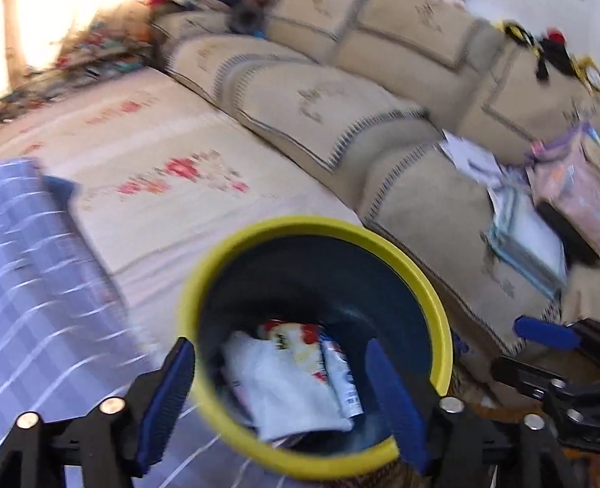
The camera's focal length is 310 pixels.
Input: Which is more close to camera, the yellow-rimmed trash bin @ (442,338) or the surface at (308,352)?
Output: Checking the yellow-rimmed trash bin @ (442,338) against the surface at (308,352), the one with less depth is the yellow-rimmed trash bin @ (442,338).
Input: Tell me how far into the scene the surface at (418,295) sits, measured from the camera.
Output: The camera sees the surface at (418,295) at a depth of 284 millimetres.
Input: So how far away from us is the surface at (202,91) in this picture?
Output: The surface at (202,91) lies at roughly 1388 millimetres from the camera.
